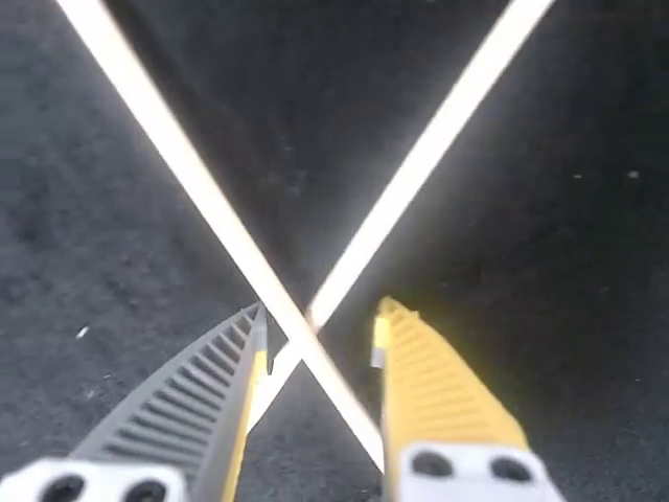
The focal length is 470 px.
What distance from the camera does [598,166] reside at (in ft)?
0.35

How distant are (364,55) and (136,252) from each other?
0.222 feet

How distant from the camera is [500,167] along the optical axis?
0.352 ft

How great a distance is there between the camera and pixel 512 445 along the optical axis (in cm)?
7.9

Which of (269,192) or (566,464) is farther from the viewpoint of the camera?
(566,464)

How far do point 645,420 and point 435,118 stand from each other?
0.372 ft

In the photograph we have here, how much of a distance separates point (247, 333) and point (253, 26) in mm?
67

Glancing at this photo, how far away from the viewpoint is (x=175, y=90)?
3.93 inches

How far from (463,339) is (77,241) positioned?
3.93 inches

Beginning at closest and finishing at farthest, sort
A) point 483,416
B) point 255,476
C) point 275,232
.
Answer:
point 483,416 < point 275,232 < point 255,476

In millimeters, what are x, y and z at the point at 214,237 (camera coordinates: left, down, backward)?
(26, -2, -113)

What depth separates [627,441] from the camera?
0.475 feet

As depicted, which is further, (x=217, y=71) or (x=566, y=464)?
(x=566, y=464)

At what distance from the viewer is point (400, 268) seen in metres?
0.12

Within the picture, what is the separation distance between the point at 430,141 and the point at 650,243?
2.38 inches

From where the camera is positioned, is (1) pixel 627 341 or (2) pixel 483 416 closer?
(2) pixel 483 416

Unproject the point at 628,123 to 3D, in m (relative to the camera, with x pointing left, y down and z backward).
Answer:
(-0.066, -0.026, -0.103)

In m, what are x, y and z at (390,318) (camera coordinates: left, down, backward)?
(-0.017, 0.018, -0.117)

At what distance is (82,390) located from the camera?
130 millimetres

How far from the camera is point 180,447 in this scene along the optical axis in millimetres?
81

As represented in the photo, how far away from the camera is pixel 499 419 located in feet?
0.28

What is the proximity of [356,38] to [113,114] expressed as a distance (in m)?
0.05

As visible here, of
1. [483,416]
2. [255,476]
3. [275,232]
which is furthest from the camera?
[255,476]
